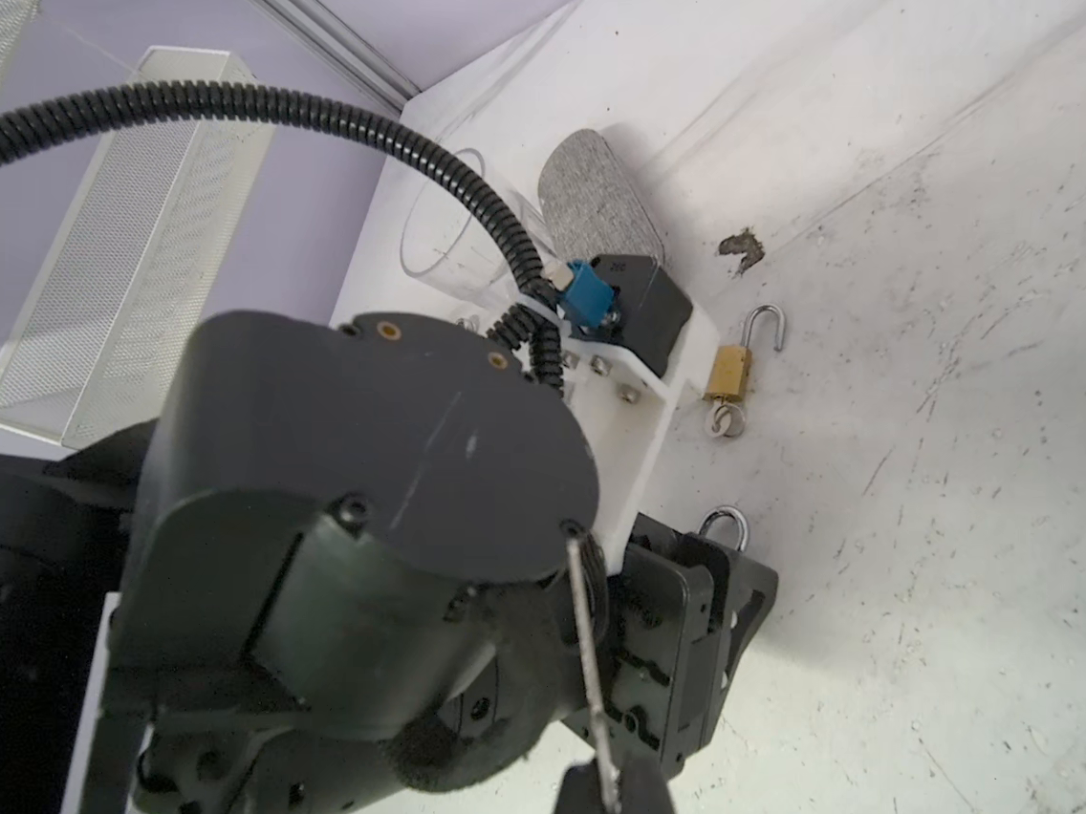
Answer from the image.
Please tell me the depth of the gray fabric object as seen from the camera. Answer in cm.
38.9cm

